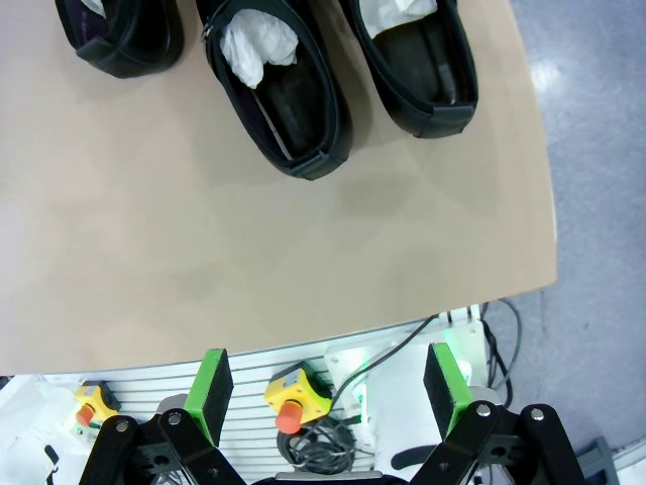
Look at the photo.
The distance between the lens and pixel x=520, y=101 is 10.5 inches.
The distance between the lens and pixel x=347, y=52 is 10.6 inches.
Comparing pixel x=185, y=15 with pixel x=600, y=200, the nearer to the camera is pixel x=185, y=15.
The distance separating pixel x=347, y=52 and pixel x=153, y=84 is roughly 7.1 inches.
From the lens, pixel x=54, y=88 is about 11.8 inches away.
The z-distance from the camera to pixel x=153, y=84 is 11.6 inches.
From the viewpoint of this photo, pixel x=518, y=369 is 54.4 inches away.
